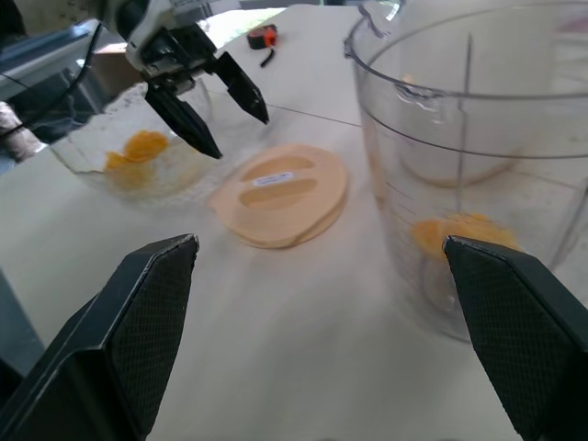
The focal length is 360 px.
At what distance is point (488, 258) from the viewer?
3.11 inches

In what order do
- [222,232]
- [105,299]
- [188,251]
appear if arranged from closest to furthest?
[105,299] < [188,251] < [222,232]

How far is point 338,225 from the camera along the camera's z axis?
320 mm

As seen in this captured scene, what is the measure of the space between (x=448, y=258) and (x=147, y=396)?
0.080 metres

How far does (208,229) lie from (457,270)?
11.56 inches

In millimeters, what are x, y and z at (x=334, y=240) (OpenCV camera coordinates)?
(38, 16, 309)

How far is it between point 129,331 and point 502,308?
72 mm

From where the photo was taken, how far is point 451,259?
9.7cm

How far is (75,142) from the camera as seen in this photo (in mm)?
410

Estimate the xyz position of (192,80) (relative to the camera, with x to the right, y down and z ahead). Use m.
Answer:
(-0.093, -0.133, 0.337)

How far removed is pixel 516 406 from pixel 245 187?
0.298 m

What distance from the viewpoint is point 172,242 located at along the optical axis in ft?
0.288

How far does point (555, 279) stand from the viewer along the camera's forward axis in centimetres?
6.8

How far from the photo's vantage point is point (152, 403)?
67 millimetres

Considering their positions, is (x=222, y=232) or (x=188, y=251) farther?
(x=222, y=232)

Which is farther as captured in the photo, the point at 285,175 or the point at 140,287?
the point at 285,175

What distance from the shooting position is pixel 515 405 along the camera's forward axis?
0.069 metres

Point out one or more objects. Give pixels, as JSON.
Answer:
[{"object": "jar", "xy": [458, 164]}]
